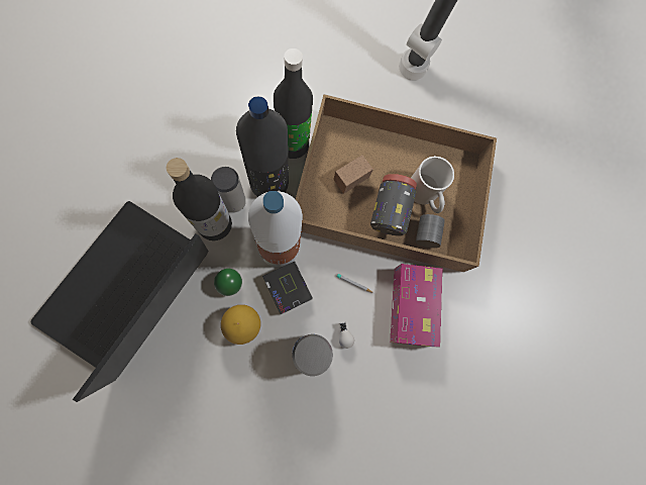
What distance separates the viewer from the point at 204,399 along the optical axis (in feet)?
2.630

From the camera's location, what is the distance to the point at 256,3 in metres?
1.027

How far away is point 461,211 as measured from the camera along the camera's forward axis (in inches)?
36.77

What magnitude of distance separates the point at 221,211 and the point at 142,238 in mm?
214

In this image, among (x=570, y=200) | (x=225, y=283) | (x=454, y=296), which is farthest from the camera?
(x=570, y=200)

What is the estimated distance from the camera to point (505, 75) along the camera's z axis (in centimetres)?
103.4

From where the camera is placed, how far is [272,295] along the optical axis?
830 mm

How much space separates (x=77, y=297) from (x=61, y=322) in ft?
0.182

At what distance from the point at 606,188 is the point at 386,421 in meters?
0.764

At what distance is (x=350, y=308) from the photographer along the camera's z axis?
865mm

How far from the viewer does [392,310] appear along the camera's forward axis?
34.12 inches

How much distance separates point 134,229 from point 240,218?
8.75 inches

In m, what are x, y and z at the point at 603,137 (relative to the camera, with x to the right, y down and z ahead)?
(0.702, -0.262, 1.013)

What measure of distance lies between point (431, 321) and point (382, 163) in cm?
37.9

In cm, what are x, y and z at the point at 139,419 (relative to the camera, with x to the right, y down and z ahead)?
(-35.6, 34.4, 78.4)

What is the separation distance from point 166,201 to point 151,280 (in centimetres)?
17.7

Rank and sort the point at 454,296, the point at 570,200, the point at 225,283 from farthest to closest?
the point at 570,200, the point at 454,296, the point at 225,283

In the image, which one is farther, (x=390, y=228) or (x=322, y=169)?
(x=322, y=169)

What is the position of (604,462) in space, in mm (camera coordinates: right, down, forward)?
(579, 452, 832)

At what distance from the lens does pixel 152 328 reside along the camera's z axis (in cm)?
82.1

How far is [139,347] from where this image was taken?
0.811 metres

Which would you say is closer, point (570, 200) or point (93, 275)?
point (93, 275)

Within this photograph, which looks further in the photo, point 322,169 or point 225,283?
point 322,169
